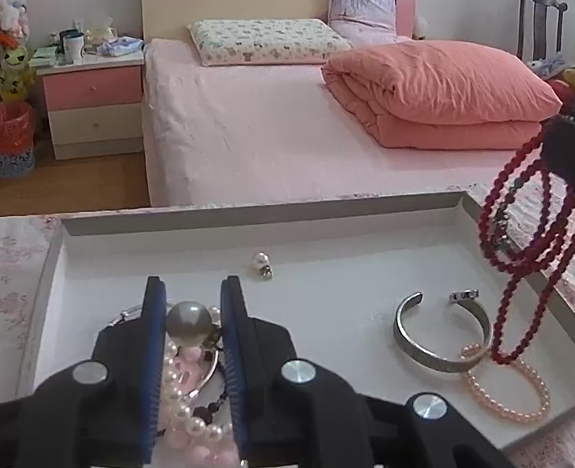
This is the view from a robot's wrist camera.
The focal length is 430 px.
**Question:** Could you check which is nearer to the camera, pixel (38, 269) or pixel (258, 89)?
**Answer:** pixel (38, 269)

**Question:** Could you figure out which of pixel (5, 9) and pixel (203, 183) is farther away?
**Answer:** pixel (5, 9)

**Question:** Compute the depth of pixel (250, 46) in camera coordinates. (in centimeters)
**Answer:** 160 cm

